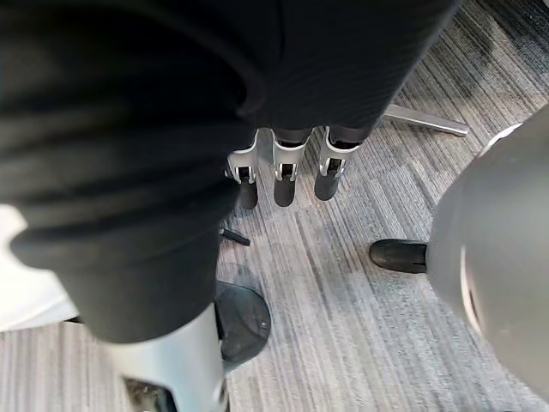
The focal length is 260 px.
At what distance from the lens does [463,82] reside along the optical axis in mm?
569

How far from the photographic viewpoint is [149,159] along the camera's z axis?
4.9cm

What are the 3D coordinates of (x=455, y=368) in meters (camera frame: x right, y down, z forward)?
(0.338, 0.271, 0.465)

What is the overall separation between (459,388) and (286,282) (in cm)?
37.2

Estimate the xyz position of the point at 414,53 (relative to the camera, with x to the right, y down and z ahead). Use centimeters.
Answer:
(3.5, -3.9, 6.1)

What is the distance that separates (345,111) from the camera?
7.3 centimetres

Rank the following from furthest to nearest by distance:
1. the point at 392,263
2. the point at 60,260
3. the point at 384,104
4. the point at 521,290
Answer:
the point at 392,263, the point at 521,290, the point at 384,104, the point at 60,260

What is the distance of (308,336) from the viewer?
0.581 metres

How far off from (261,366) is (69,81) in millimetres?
678

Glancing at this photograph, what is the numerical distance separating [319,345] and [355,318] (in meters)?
0.098

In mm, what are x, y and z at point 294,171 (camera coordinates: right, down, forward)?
(16, -27, 154)

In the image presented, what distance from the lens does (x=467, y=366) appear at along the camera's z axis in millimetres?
460

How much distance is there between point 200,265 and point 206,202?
0.67 inches

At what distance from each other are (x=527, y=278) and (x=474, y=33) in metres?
0.720

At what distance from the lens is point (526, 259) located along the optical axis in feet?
0.433

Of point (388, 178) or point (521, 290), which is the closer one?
point (521, 290)

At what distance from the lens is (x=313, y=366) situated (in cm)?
56.1

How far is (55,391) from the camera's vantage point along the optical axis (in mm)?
899

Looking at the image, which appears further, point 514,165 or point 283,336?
point 283,336

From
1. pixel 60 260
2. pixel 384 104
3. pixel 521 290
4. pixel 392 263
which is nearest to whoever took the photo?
pixel 60 260

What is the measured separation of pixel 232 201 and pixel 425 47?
6.0 centimetres

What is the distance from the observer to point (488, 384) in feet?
1.452

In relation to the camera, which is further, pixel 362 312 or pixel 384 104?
pixel 362 312
